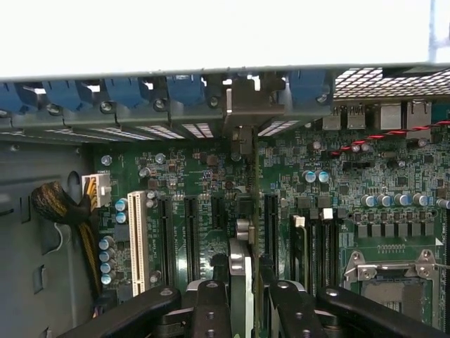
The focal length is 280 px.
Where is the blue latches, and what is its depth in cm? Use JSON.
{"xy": [186, 87], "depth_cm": 9.1}
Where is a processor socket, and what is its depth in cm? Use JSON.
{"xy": [393, 275], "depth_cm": 21.6}
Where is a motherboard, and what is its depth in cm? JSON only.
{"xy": [204, 177], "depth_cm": 21.4}
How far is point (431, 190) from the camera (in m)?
0.215
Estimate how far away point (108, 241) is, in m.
0.211
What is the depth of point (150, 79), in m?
0.100
